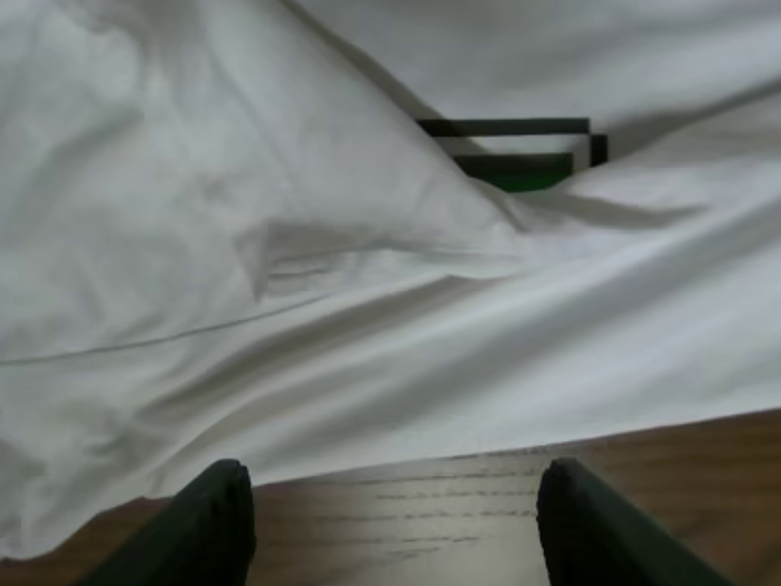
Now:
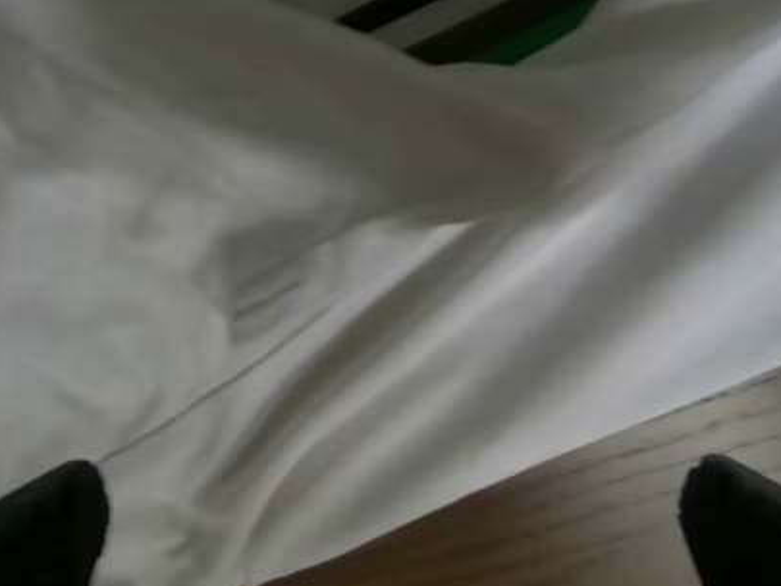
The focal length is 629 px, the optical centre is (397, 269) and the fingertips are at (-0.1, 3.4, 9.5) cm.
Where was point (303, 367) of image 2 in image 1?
[287, 333]
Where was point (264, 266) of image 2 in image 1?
[302, 251]
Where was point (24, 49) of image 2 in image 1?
[208, 47]
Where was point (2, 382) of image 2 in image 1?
[39, 262]
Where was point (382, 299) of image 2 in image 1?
[370, 304]
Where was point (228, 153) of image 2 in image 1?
[307, 169]
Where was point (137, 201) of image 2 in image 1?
[222, 174]
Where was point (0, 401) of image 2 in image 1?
[30, 277]
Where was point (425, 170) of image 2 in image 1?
[438, 231]
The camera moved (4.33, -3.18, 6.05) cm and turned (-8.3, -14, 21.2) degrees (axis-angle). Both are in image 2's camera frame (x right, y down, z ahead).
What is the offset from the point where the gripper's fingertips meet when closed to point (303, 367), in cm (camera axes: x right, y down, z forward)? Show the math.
Match in image 1: (287, 333)
Lens distortion: small
Without the rotation = (287, 333) rotated by (8.3, 14, -21.2) degrees = (452, 250)
Shift in x = 452 - 303 = 149 px
Pixels from centre = 452 - 397 = 55 px
Depth = (focal length * move right - pixels from centre * move ahead) / shift = (629 * 4.33 - 55 * 6.05) / 149 = (2723.57 - 332.75) / 149 = 2390.82 / 149 = 16.0 cm
Right of the camera = (x - centre x) * depth / focal length = (303 - 397) * 16.0 / 629 = -2.4 cm
Down from the camera = (y - centre y) * depth / focal length = (367 - 269) * 16.0 / 629 = 2.5 cm
From the fingertips = (right, down, depth) - fingertips = (-2.4, 2.5, 16.0) - (-0.1, 3.4, 9.5) = (-2.3, -0.9, 6.5) cm
Between the fingers? no
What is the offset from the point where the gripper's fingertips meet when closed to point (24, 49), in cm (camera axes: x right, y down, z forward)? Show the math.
Match in image 1: (208, 47)
Lens distortion: small
Without the rotation = (208, 47) rotated by (8.3, 14, -21.2) degrees = (275, 14)
Shift in x = 275 - 24 = 251 px
Pixels from centre = 275 - 397 = -122 px
Depth = (focal length * move right - pixels from centre * move ahead) / shift = (629 * 4.33 - (-122) * 6.05) / 251 = (2723.57 - (-738.1)) / 251 = 3461.67 / 251 = 13.8 cm
Right of the camera = (x - centre x) * depth / focal length = (24 - 397) * 13.8 / 629 = -8.2 cm
Down from the camera = (y - centre y) * depth / focal length = (49 - 269) * 13.8 / 629 = -4.8 cm
From the fingertips = (right, down, depth) - fingertips = (-8.2, -4.8, 13.8) - (-0.1, 3.4, 9.5) = (-8.1, -8.2, 4.3) cm
Between the fingers? no
